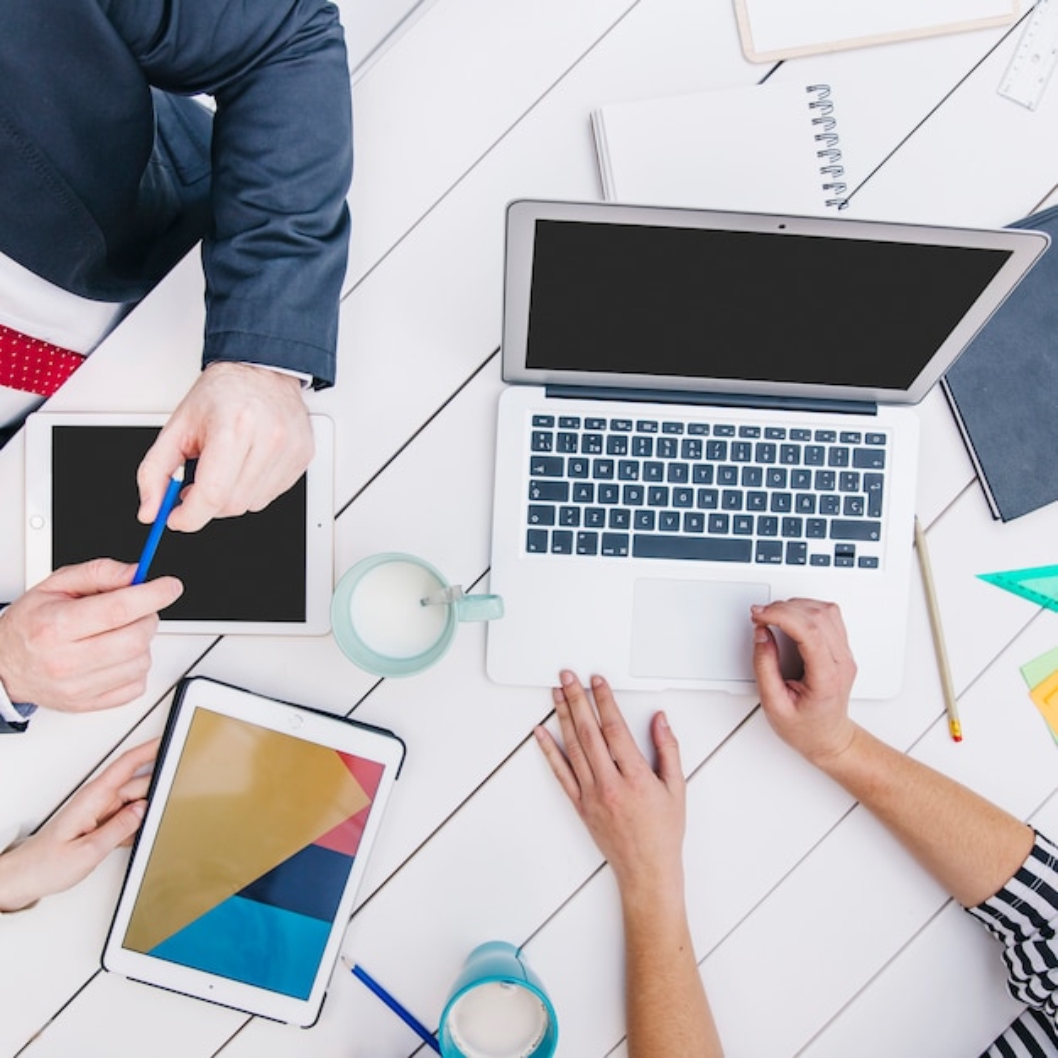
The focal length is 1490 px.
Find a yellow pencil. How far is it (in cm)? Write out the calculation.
Pixel: (937, 632)
Edge pixels: (916, 516), (957, 741)
Apparent span = √((957 − 916)² + (741 − 516)²) = 229 px
Real span ≈ 18.1 cm
Distance from the camera = focal length × real span ÷ apparent span = 1490 × 18.1 ÷ 229 = 117.8 cm
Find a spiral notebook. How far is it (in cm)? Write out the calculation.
Pixel: (727, 149)
Edge pixels: (595, 149), (842, 149)
Apparent span = 842 − 595 = 247 px
Real span ≈ 19.2 cm
Distance from the camera = focal length × real span ÷ apparent span = 1490 × 19.2 ÷ 247 = 115.8 cm
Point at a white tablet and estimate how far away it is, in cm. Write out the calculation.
Pixel: (252, 850)
Edge pixels: (201, 996), (299, 708)
Apparent span = √((299 − 201)² + (996 − 708)²) = 304 px
Real span ≈ 23.8 cm
Distance from the camera = focal length × real span ÷ apparent span = 1490 × 23.8 ÷ 304 = 116.7 cm
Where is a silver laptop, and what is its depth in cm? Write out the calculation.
Pixel: (715, 430)
Edge pixels: (492, 673), (913, 227)
Apparent span = √((913 − 492)² + (673 − 227)²) = 613 px
Real span ≈ 47.6 cm
Distance from the camera = focal length × real span ÷ apparent span = 1490 × 47.6 ÷ 613 = 115.7 cm
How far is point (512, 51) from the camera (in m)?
1.180
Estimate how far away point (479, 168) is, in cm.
118.1
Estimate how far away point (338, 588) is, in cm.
113.3
